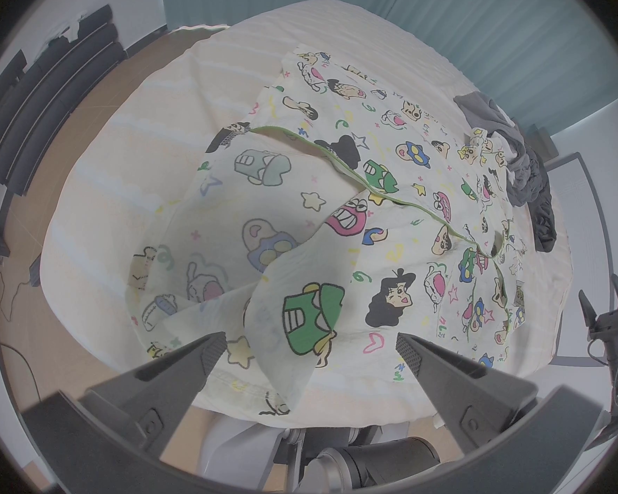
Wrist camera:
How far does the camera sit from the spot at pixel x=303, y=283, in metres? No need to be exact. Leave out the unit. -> 0.12
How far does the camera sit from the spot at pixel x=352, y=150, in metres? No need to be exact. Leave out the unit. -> 0.17
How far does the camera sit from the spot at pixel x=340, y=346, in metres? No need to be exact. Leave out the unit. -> 0.13
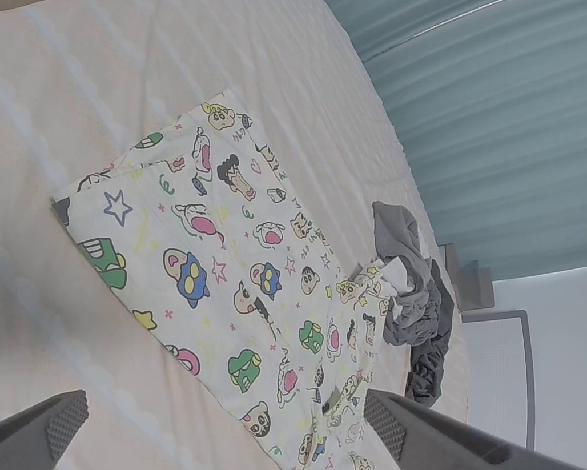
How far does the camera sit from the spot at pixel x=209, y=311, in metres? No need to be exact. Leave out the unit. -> 0.26
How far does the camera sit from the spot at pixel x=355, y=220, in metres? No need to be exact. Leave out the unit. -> 0.66
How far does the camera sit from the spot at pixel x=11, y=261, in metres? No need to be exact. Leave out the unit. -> 0.14
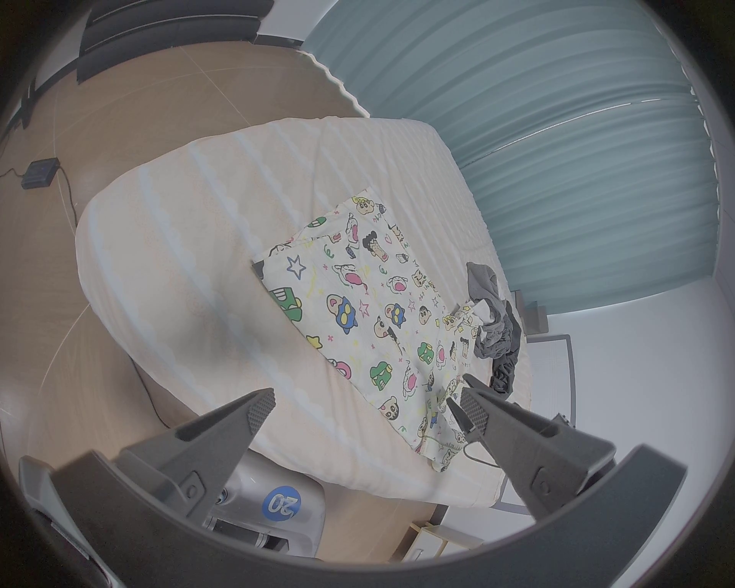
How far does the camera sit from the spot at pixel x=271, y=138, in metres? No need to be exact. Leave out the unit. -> 0.25
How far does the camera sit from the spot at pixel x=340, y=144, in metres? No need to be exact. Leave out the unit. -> 0.36
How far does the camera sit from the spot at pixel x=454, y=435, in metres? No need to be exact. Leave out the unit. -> 0.36
